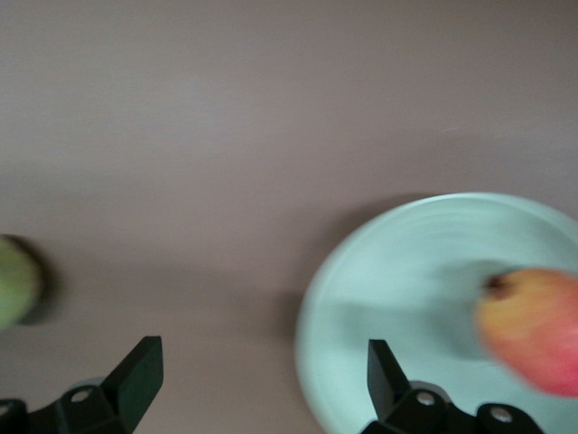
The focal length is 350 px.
What distance is the surface at <401, 416> from the camera at?
9.6 centimeters.
What is the depth value of the surface at <325, 40>?
25.3 centimeters.
Report the point-to-point distance between the surface at <398, 339> and the surface at <456, 43>.
21.9 centimeters.
Along the viewing direction, how far away is the surface at <489, 233>?
25.1 centimeters.
Nearer to camera: the surface at <456, 43>, or the surface at <269, 369>?
The surface at <456, 43>.
What's the spatial distance between the surface at <476, 195> and the surface at <401, 416>?
18.9 centimeters.
